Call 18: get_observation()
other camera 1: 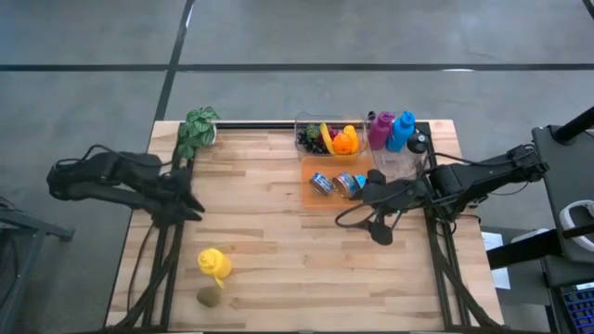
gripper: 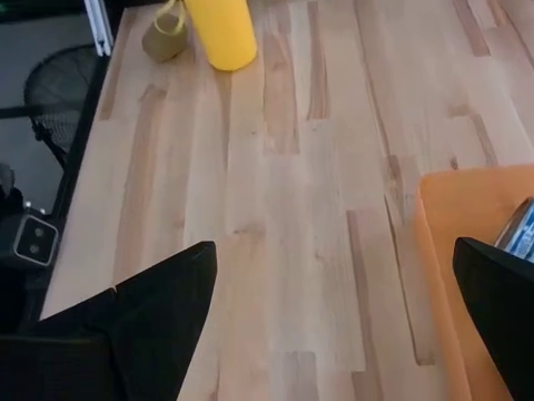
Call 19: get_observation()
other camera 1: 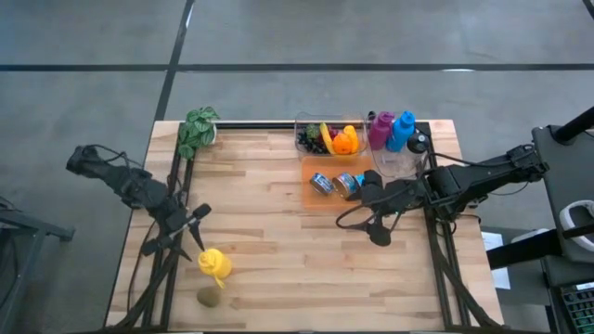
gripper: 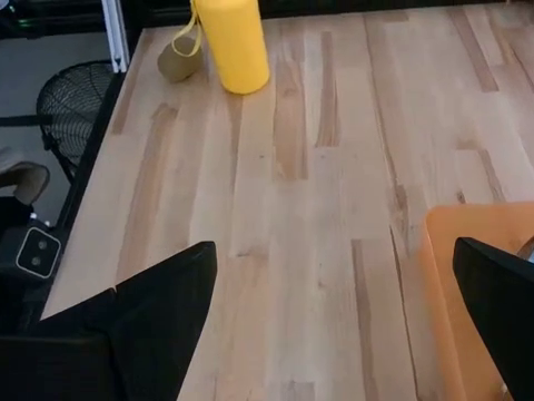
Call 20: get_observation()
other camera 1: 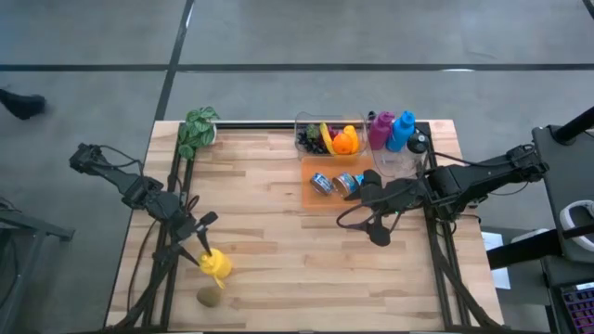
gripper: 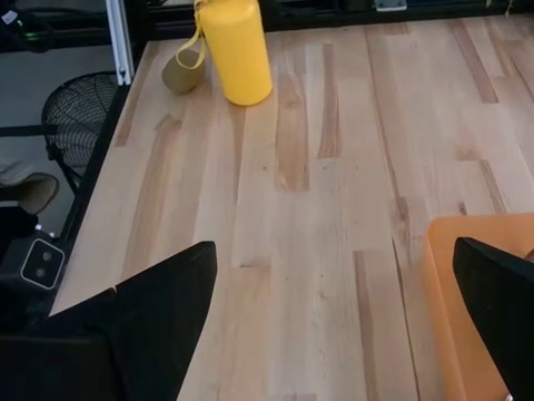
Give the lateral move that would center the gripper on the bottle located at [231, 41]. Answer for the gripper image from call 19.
107 millimetres to the left or so.
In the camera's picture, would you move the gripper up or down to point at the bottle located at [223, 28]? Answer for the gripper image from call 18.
Head up to aim at the bottle located at [223, 28].
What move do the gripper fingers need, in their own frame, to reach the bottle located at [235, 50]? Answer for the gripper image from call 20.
103 millimetres to the left, 68 millimetres up and 386 millimetres forward, gripper frame.
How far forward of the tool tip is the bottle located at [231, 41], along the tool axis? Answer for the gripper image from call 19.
Looks like 387 millimetres.
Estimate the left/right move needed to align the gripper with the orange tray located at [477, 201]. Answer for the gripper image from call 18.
160 millimetres to the right or so.
